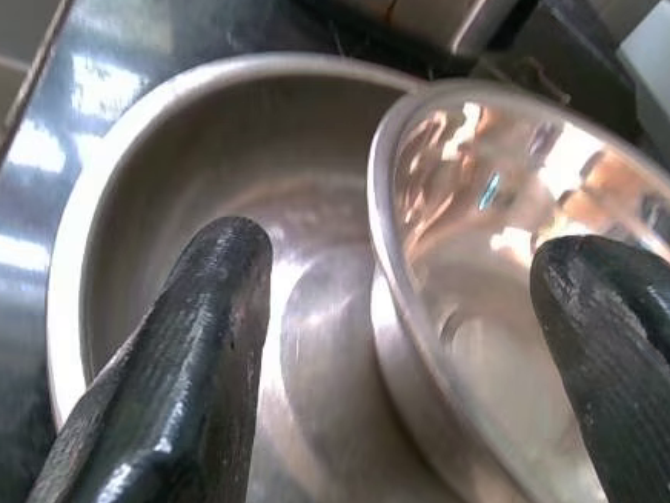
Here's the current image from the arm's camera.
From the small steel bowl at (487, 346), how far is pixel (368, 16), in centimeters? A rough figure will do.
18

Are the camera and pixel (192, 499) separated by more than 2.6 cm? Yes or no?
Yes

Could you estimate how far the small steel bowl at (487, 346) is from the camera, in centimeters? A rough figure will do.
18

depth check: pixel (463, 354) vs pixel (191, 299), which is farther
pixel (463, 354)

